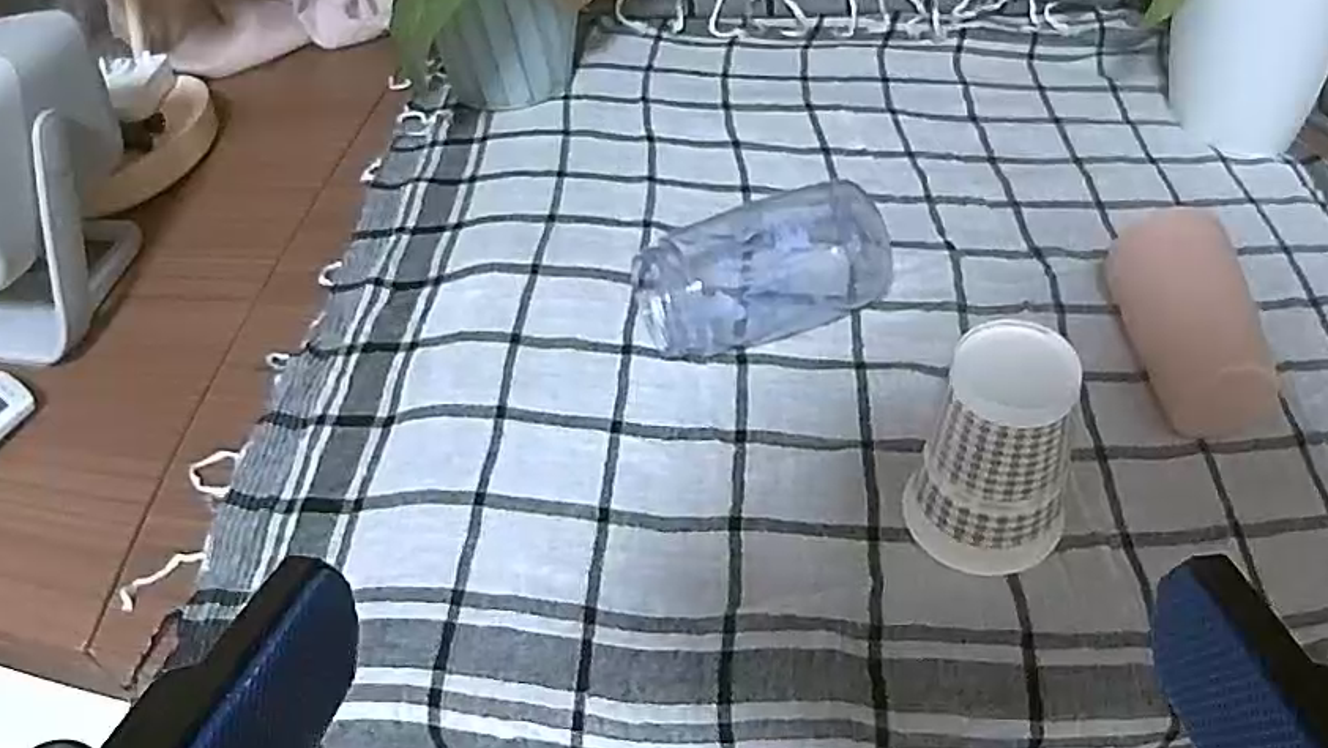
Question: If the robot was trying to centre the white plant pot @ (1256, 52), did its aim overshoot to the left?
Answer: yes

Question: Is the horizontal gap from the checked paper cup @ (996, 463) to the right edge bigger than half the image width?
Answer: no

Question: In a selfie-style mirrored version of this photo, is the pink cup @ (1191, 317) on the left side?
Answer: yes

